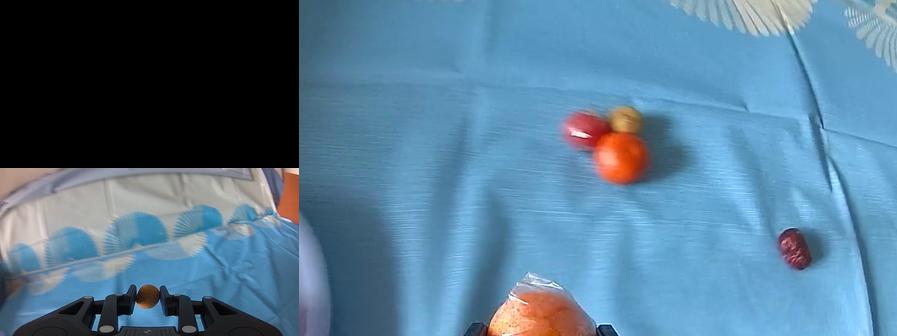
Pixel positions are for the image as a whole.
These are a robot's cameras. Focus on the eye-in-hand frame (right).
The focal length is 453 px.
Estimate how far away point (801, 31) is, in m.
0.404
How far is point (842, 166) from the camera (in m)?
0.337
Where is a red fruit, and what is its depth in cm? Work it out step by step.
Position in the image: (583, 129)
Edges: (569, 143), (598, 115)
Apparent size = √((598 - 569)² + (143 - 115)²) = 40 px
Actual size ≈ 2.8 cm
Distance from the camera = focal length · actual size / apparent size = 453 · 2.8 / 40 = 31.7 cm
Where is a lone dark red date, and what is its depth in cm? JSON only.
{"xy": [795, 249], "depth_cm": 28.7}
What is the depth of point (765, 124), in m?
0.345
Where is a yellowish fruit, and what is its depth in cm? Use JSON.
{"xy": [627, 120], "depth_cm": 31.2}
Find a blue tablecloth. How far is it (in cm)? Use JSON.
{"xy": [436, 161], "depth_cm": 30.9}
